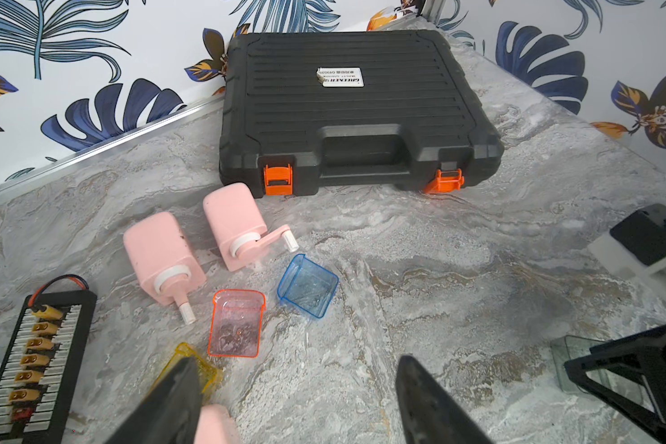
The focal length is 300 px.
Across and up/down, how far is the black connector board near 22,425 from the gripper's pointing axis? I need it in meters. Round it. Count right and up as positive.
(-0.25, -0.20)
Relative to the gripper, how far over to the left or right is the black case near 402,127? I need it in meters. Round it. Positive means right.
0.13
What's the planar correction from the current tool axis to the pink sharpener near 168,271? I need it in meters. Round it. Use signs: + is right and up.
(-0.13, -0.10)
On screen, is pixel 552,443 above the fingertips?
No.
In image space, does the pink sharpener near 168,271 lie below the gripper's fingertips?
No.
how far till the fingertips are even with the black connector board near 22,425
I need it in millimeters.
95
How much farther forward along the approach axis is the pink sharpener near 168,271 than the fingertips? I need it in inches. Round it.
7
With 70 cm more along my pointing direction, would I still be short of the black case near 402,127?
No.
